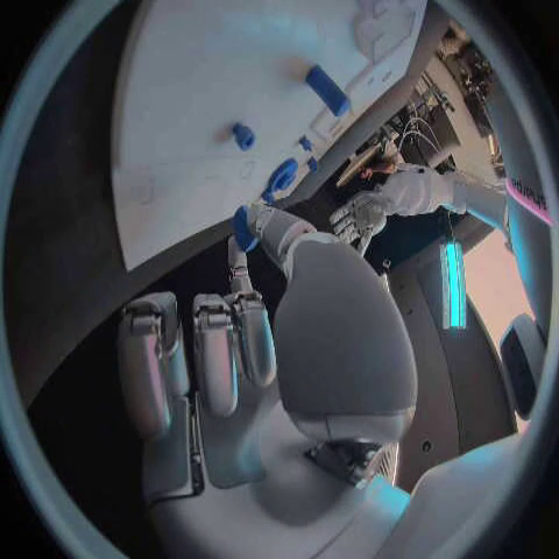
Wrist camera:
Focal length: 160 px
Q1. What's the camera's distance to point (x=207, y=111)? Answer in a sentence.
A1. It's about 0.065 meters away.

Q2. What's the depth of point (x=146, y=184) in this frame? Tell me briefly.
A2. 0.078 meters, roughly.

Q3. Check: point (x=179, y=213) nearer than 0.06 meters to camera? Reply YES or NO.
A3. NO

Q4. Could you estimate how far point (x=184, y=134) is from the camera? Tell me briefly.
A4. 0.066 meters.

